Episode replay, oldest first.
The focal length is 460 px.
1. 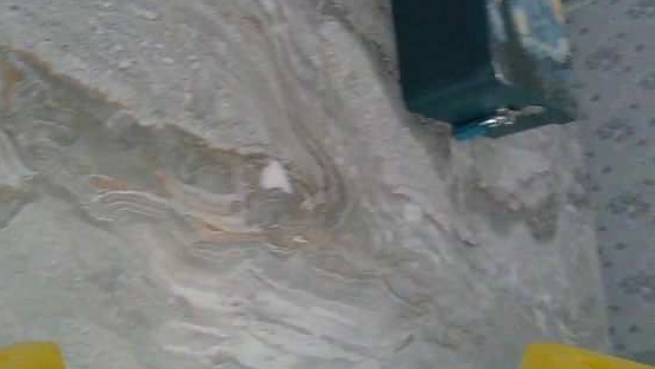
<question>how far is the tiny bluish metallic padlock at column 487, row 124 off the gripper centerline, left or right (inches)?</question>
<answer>6.5 to the right</answer>
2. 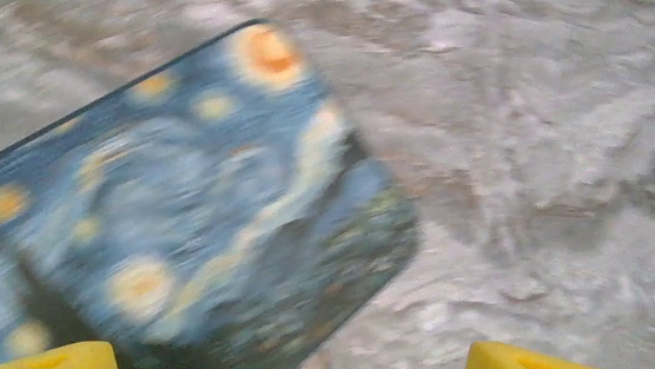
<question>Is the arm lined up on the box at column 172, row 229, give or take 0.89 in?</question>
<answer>no</answer>
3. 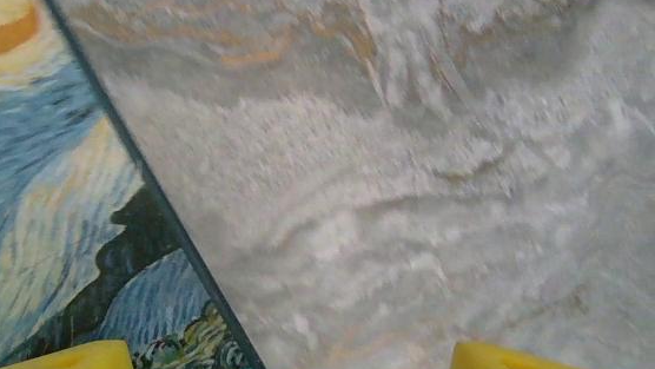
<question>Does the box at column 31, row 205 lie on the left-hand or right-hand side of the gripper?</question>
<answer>left</answer>
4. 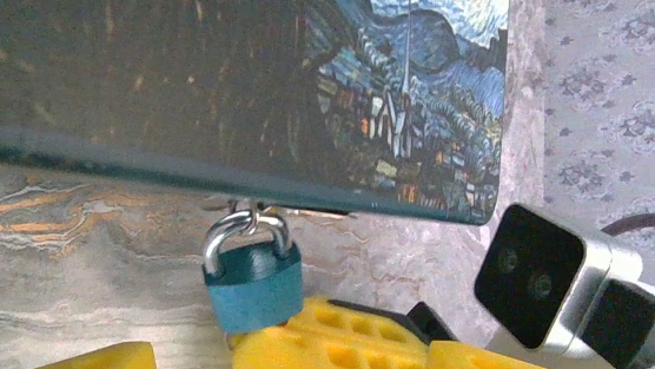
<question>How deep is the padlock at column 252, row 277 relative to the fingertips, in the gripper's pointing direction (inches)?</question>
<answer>1.0</answer>
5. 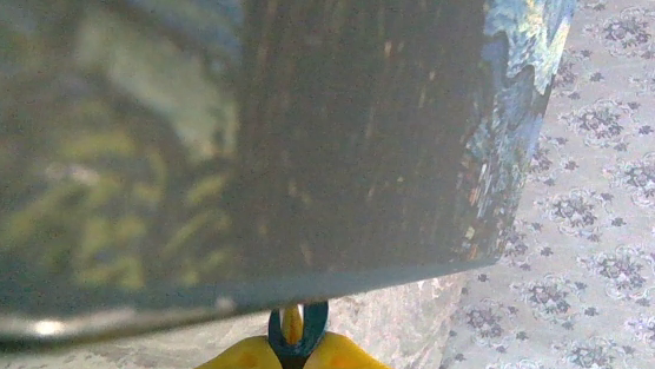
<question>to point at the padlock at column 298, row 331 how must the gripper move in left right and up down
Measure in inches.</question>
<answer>0.1 to the right, then 0.4 up</answer>
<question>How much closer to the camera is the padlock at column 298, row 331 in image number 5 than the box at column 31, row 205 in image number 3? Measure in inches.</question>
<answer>2.8</answer>
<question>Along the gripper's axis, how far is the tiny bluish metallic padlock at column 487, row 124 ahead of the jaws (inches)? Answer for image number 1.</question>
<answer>12.1</answer>
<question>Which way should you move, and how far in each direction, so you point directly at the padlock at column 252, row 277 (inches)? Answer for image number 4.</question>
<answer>0.4 to the left, then 0.1 up</answer>
